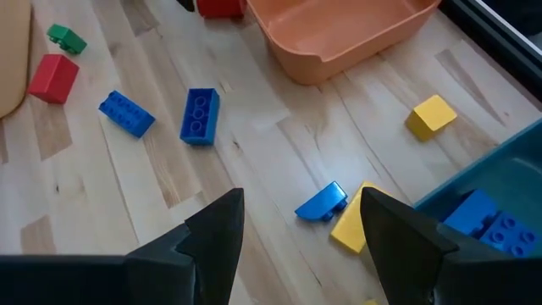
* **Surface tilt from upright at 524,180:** 87 deg
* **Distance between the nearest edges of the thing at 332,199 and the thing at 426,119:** 101 mm
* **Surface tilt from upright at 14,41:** 8 deg
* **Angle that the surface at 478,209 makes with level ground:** 1 deg
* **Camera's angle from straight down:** 21 deg
